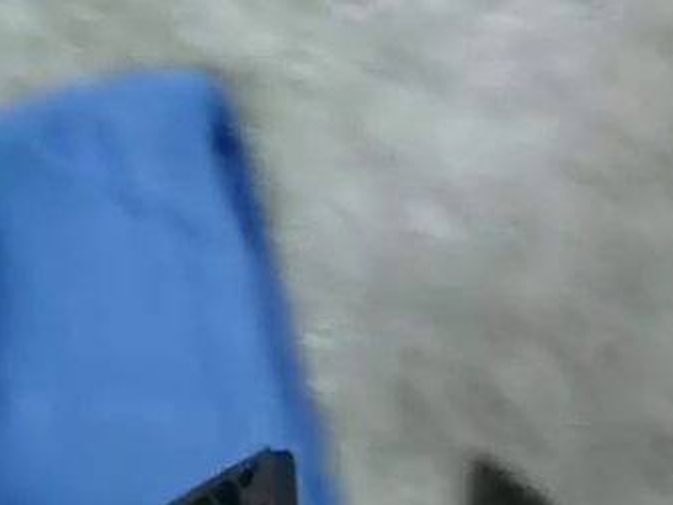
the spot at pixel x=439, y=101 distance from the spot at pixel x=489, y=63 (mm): 12
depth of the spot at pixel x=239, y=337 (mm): 163
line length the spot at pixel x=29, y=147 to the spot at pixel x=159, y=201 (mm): 23
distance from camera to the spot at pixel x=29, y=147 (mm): 156
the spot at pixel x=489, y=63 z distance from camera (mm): 169
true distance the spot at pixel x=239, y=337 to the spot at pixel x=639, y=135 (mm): 86
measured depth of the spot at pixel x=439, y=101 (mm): 168
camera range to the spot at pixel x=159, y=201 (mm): 160
